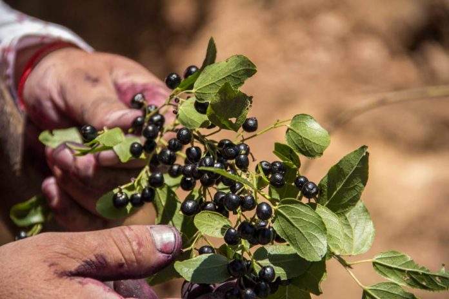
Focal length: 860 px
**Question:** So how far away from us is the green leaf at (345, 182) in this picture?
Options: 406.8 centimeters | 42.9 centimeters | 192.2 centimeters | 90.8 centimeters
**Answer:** 42.9 centimeters

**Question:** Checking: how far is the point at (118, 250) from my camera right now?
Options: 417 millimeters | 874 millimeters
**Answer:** 417 millimeters

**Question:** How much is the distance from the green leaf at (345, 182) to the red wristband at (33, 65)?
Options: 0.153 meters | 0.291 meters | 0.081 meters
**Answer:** 0.291 meters

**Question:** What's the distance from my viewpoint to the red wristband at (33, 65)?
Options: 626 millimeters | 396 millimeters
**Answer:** 626 millimeters

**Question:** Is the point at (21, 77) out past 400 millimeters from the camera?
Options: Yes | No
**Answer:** Yes

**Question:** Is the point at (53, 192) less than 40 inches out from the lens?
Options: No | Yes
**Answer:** Yes

